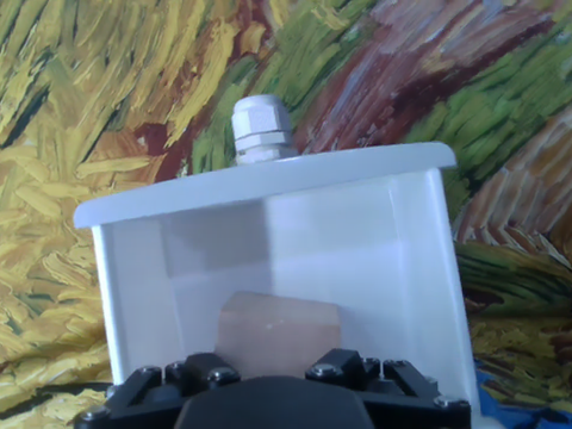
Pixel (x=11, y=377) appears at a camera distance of 419 millimeters.
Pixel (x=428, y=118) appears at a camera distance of 412 millimeters.
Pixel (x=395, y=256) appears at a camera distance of 282 millimeters.
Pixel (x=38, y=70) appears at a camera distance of 420 millimeters.
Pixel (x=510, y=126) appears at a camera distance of 411 millimeters.
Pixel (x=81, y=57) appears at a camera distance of 419 millimeters.
